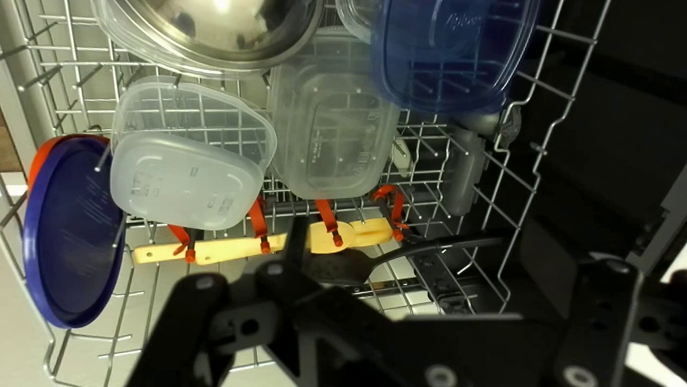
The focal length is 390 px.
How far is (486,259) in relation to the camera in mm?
533

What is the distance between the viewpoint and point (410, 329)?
0.09 m

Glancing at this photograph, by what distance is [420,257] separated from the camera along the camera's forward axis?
23.05 inches

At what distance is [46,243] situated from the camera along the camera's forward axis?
0.33 metres

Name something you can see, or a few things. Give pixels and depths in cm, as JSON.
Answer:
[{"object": "orange lid", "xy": [38, 159], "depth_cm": 34.4}, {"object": "round dark blue lid", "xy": [72, 231], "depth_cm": 36.8}, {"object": "steel bowl", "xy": [230, 27], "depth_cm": 34.0}, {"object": "black spatula", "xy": [343, 266], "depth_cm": 55.8}]

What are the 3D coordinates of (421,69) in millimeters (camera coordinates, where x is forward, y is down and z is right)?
(378, -120, 72)

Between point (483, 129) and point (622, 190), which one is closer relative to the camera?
point (622, 190)

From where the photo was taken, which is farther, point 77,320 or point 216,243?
point 216,243

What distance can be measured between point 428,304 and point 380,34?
36.4 centimetres

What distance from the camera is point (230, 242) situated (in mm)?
506

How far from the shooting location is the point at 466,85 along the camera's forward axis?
15.64 inches

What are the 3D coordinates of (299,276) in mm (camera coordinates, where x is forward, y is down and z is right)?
(112, 23, -13)

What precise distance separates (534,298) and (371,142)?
26.5cm

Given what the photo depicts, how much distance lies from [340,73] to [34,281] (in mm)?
320

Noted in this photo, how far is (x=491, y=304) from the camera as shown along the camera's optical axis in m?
0.52

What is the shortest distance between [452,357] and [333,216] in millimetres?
465

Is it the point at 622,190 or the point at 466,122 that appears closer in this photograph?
the point at 622,190

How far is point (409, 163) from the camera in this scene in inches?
21.03
